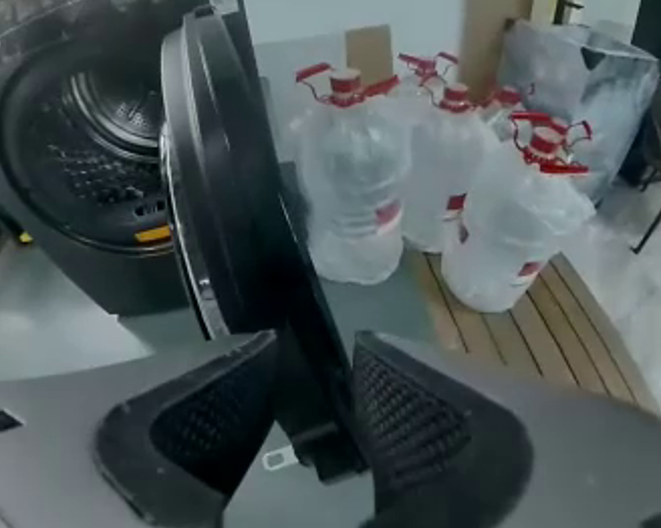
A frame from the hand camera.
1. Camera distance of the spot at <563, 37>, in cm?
Maybe 74.4 centimeters.
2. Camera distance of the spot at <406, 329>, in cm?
Maybe 79.4 centimeters.
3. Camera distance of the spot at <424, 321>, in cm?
Maybe 80.0 centimeters.
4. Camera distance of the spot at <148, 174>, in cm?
Maybe 55.3 centimeters.
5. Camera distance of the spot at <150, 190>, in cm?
Maybe 58.7 centimeters.
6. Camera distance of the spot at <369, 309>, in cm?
Maybe 81.7 centimeters.
